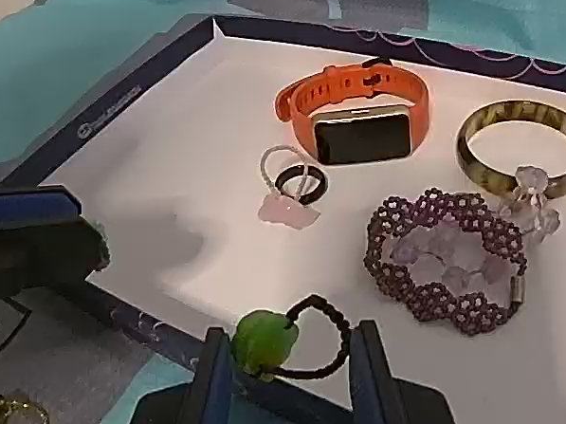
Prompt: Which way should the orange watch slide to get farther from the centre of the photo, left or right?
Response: right

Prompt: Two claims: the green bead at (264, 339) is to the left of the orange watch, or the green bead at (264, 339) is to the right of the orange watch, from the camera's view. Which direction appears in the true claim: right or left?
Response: left

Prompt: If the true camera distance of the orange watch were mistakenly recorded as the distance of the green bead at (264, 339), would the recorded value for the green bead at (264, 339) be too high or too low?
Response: too high

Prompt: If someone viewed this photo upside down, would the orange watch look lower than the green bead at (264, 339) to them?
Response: yes

